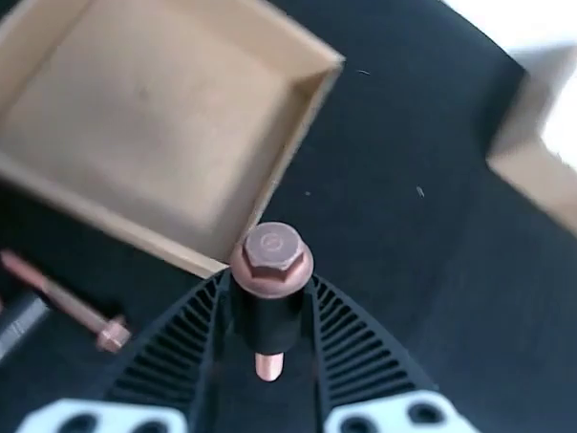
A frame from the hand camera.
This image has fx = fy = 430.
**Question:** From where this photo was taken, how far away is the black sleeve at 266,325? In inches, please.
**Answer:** Maybe 4.9in.

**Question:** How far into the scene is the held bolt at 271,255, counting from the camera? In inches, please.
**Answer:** Somewhere near 4.5in.

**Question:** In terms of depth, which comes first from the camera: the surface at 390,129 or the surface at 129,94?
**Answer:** That would be the surface at 129,94.

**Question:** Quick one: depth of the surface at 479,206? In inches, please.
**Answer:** About 13.0in.

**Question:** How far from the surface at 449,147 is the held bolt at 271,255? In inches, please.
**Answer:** Straight line: 10.5in.

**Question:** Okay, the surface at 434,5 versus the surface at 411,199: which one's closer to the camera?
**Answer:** Looks like the surface at 411,199.

